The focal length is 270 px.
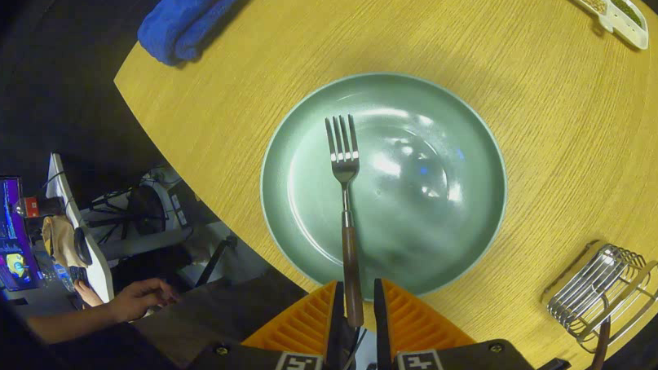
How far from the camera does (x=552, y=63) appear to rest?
0.553 ft

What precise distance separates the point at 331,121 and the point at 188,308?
35.6cm

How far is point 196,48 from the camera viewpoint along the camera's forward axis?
287 mm

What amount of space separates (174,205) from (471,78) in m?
1.01

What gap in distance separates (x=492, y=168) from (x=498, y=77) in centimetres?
10.3

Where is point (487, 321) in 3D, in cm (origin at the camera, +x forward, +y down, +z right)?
(20.4, 16.4, 15.7)

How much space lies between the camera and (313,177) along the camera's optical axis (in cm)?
24.2

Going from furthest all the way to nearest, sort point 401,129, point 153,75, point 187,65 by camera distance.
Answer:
point 153,75
point 187,65
point 401,129

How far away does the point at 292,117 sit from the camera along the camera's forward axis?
0.726 feet

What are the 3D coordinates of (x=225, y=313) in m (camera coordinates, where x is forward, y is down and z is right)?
(0.347, 0.225, -0.166)

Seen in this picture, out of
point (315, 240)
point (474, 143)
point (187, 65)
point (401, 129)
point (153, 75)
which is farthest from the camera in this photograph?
point (153, 75)

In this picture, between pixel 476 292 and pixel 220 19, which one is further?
pixel 220 19

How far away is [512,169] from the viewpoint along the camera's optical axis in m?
0.20

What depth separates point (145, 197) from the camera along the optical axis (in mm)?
1242

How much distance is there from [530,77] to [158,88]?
506mm

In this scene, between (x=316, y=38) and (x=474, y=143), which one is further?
(x=316, y=38)

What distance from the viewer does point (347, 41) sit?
0.781 feet

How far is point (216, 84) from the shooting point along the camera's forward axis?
0.30 metres

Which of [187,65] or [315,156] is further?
[187,65]

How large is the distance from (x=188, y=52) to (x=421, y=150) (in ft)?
1.08

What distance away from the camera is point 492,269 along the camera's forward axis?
0.20 m

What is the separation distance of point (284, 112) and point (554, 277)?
0.34 metres

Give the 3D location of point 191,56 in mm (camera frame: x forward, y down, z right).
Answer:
(294, -198, -197)
